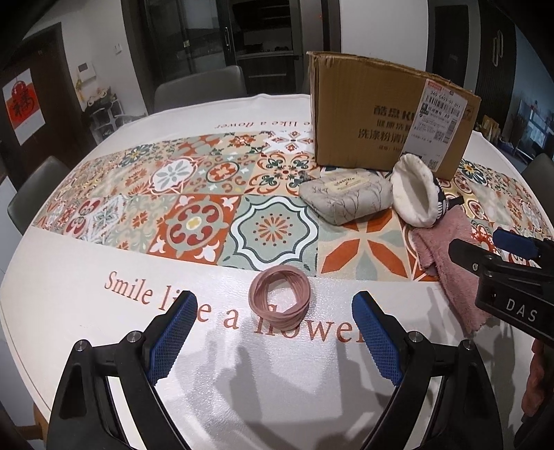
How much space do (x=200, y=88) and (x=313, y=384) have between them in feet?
2.725

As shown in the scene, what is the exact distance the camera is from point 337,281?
0.566 ft

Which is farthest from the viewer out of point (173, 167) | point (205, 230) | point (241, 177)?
point (173, 167)

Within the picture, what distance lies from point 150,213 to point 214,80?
0.599 meters

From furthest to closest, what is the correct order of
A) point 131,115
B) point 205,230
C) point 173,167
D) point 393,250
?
point 131,115 → point 173,167 → point 205,230 → point 393,250

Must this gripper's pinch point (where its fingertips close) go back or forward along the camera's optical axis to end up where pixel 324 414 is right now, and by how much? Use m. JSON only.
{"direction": "back", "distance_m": 0.024}

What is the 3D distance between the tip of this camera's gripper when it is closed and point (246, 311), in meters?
0.048

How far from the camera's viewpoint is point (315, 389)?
0.120 m

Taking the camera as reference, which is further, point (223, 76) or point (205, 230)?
point (223, 76)

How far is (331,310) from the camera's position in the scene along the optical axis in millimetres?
158

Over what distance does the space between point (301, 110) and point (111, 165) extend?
19.11 inches

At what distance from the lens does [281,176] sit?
0.270m

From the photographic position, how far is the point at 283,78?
2.549 m

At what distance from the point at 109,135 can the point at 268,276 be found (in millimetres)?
2101

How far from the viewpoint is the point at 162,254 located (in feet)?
0.675

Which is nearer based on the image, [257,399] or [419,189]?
[257,399]

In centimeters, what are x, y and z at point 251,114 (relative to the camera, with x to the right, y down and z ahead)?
(-5.4, -28.7, 44.6)

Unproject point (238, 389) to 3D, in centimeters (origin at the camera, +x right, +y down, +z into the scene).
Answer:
(-2.6, 11.2, 12.4)

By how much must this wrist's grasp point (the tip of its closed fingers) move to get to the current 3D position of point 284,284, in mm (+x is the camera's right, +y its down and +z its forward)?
(9, 6, 45)

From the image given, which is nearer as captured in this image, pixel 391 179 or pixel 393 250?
pixel 393 250

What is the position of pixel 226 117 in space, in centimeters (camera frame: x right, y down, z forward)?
(-11.5, -28.4, 44.9)

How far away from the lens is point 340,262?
18.4cm

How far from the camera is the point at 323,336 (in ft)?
0.476

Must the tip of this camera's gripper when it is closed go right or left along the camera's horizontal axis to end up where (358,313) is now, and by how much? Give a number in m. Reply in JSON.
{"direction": "right", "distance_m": 0.046}

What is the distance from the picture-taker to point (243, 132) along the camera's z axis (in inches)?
14.75

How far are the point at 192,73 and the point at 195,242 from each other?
1704 millimetres

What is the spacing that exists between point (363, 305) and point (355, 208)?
0.114 m
